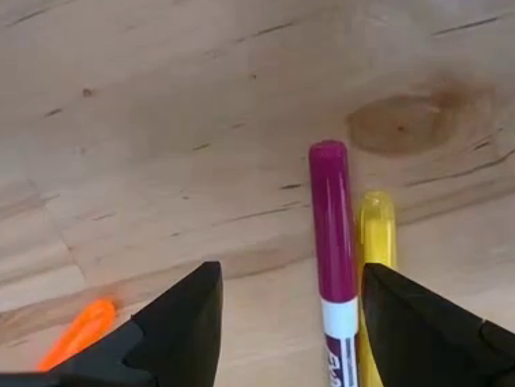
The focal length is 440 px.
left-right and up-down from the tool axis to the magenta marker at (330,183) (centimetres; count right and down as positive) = +0.9, -2.2
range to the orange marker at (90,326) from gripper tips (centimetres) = 7.7
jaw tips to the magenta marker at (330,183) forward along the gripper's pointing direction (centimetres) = 1.8
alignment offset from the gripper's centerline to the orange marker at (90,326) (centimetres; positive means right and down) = -6.6, +3.0
